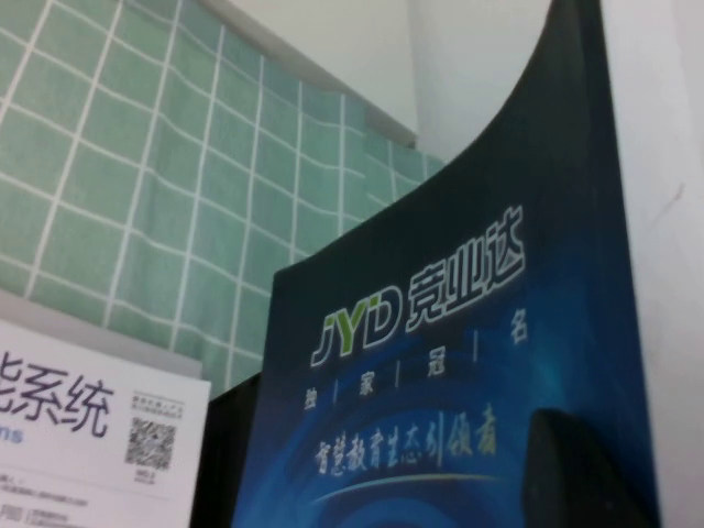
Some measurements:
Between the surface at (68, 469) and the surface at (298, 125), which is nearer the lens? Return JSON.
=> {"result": "surface at (68, 469)"}
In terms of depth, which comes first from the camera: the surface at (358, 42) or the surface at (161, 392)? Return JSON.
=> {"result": "surface at (161, 392)"}
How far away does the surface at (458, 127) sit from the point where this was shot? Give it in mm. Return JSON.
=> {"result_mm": 618}
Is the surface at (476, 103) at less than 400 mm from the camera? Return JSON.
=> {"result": false}
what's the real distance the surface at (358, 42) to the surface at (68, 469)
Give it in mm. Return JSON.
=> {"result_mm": 463}
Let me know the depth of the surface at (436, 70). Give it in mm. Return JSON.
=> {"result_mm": 667}
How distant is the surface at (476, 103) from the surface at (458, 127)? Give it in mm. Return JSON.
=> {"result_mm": 26}
